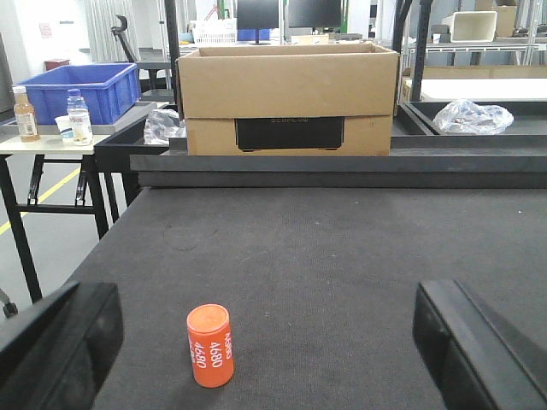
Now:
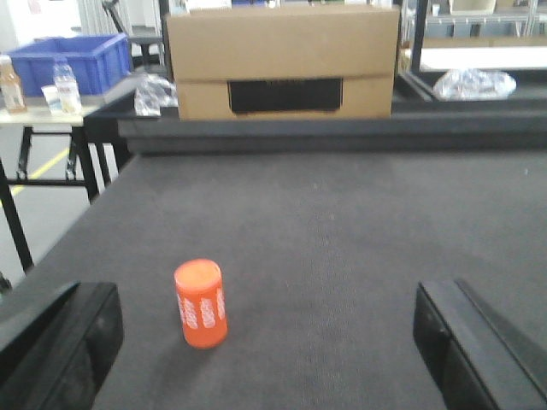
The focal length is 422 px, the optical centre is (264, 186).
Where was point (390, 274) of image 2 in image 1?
[388, 315]
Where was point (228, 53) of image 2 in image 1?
[236, 94]
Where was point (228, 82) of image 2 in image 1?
[235, 119]
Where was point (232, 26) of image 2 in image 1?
[240, 69]
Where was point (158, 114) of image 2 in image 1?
[166, 144]
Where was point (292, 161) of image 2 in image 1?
[296, 197]
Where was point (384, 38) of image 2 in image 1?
[383, 82]
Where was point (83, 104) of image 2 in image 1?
[94, 133]
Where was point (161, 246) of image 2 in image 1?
[170, 283]
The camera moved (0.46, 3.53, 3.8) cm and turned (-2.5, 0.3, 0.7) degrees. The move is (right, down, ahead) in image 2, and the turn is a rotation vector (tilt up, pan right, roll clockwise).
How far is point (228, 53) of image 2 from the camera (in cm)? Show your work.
Match in image 1: (236, 94)
Lens distortion: small
Without the rotation = (236, 94) rotated by (2.5, -0.3, -0.7) degrees = (232, 75)
Shift in y = 75 - 53 = 22 px
Pixels from centre = 75 - 186 = -111 px
Depth = (focal length * move down - pixels from centre * move ahead) / shift = (422 * 3.53 - (-111) * 3.8) / 22 = (1489.66 - (-421.8)) / 22 = 1911.46 / 22 = 86.9 cm
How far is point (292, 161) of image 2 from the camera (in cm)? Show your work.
Match in image 1: (296, 197)
Lens distortion: small
Without the rotation = (296, 197) rotated by (2.5, -0.3, -0.7) degrees = (294, 178)
Shift in y = 178 - 161 = 17 px
Pixels from centre = 178 - 186 = -8 px
Depth = (focal length * move down - pixels from centre * move ahead) / shift = (422 * 3.53 - (-8) * 3.8) / 17 = (1489.66 - (-30.4)) / 17 = 1520.06 / 17 = 89.4 cm
